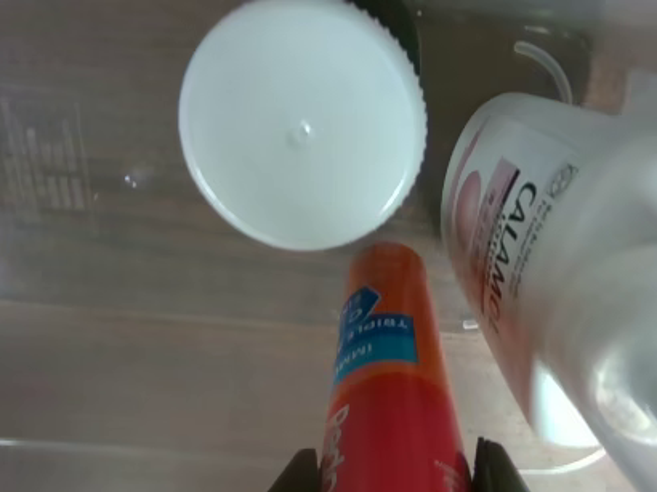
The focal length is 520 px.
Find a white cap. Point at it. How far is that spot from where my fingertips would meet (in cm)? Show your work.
Where the fingertips would meet: at (369, 477), depth ≈ 9.5 cm
White cap: at (302, 104), depth ≈ 5.9 cm
Forward = object depth - fingertip depth = 5.9 - 9.5 = -3.6 cm
Right of the fingertips ≈ -0.8 cm
Down from the fingertips ≈ -5.6 cm
Straight-line distance = √(forward² + right² + down²) = √((-3.6)² + (-0.8)² + (-5.6)²) = 6.7 cm
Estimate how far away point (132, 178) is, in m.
0.18
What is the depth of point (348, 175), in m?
0.06
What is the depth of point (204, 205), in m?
0.18
